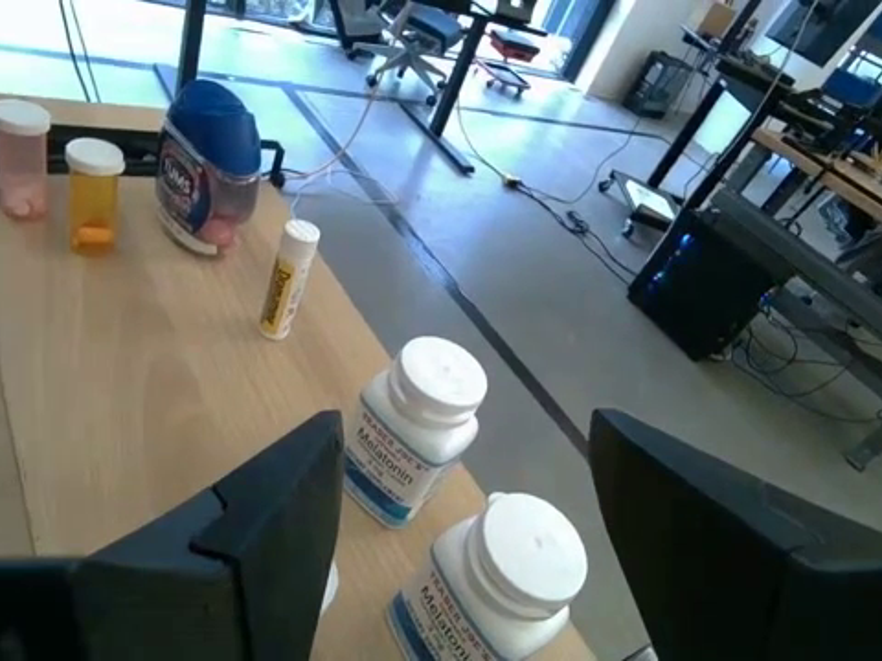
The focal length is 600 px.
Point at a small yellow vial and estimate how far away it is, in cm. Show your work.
Location: (96, 162)
Edge pixels: (95, 140), (95, 254)
Size in pixels = 254 - 140 = 114 px
Physical size ≈ 6.3 cm
Distance from the camera = focal length × physical size / size in pixels = 600 × 6.3 / 114 = 33.2 cm
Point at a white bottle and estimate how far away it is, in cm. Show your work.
Location: (414, 425)
Edge pixels: (363, 389), (456, 461)
Size in pixels = √((456 - 363)² + (461 - 389)²) = 118 px
Physical size ≈ 4.9 cm
Distance from the camera = focal length × physical size / size in pixels = 600 × 4.9 / 118 = 24.9 cm
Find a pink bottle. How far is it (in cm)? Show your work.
Location: (22, 120)
Edge pixels: (20, 100), (20, 219)
Size in pixels = 219 - 100 = 119 px
Physical size ≈ 6.5 cm
Distance from the camera = focal length × physical size / size in pixels = 600 × 6.5 / 119 = 32.8 cm
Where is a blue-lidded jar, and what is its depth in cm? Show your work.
Location: (210, 140)
Edge pixels: (202, 254), (216, 84)
Size in pixels = √((216 - 202)² + (254 - 84)²) = 171 px
Physical size ≈ 9.7 cm
Distance from the camera = focal length × physical size / size in pixels = 600 × 9.7 / 171 = 34.0 cm
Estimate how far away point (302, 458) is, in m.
0.08
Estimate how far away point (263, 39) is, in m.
3.52
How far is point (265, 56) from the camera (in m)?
3.34
